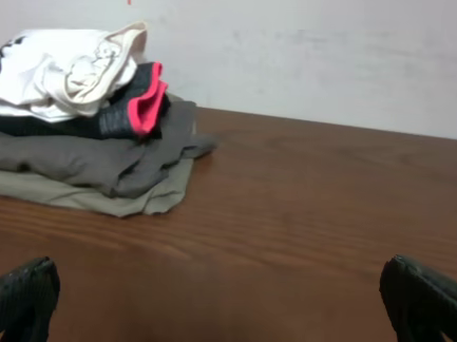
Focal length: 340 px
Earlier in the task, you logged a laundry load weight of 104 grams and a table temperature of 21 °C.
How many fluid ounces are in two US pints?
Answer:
32 fluid ounces
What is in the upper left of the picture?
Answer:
A stack of folded clothes.
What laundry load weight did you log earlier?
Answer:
104 grams
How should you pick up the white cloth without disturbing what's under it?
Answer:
Pinch a loose fold gently and lift it straight up.
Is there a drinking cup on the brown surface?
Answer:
No, there isn't.
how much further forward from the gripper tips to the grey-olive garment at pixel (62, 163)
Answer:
0.232 m forward.
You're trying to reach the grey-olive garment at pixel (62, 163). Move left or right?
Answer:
I'm going with left.
